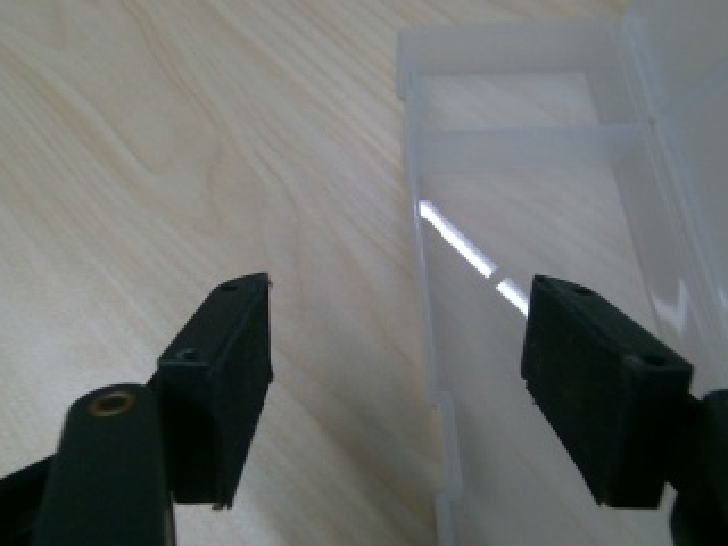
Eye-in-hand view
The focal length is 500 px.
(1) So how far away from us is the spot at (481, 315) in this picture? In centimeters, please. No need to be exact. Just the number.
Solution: 15
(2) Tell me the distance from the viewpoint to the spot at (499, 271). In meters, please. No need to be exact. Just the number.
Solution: 0.15
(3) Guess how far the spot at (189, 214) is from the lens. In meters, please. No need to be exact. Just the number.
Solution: 0.16
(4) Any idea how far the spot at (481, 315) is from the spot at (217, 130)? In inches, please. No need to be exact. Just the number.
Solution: 4
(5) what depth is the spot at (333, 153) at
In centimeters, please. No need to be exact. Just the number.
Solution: 17
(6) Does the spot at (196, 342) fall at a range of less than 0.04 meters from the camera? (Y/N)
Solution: N
